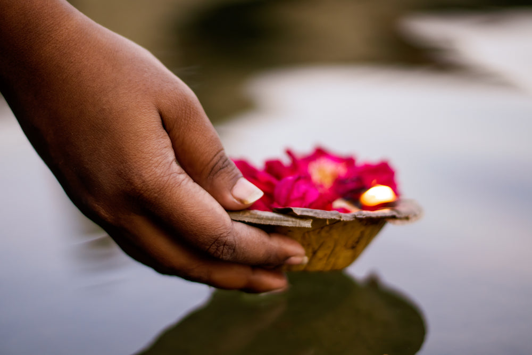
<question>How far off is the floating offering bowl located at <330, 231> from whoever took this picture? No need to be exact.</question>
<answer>Approx. 384 millimetres</answer>
